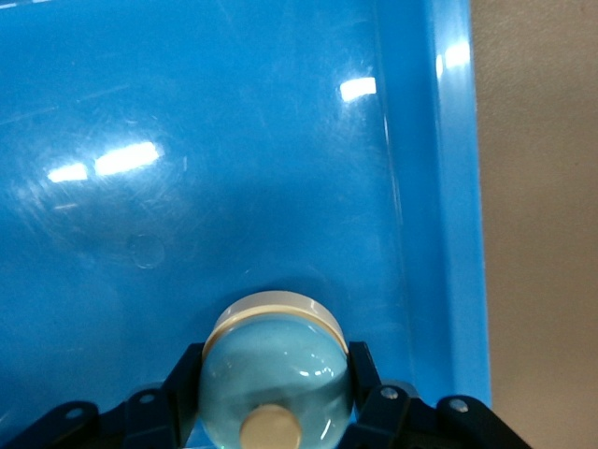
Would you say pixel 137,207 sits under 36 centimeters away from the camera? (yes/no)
yes

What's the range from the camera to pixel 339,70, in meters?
Looks like 0.147 meters.

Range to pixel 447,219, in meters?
It's 0.131 meters away.

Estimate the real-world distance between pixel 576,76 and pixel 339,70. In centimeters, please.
roughly 9.9 centimeters

